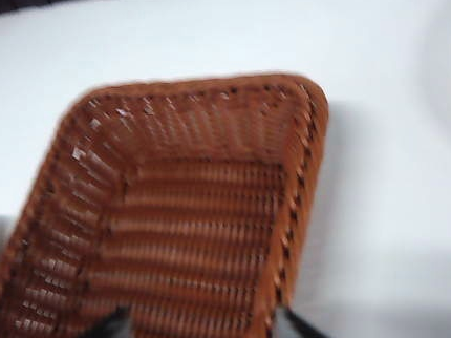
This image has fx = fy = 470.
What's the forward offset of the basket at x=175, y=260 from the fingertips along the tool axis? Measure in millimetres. 185 mm
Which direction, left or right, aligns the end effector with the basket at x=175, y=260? Left
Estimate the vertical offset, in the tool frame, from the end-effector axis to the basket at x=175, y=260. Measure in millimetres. Down by 69 mm
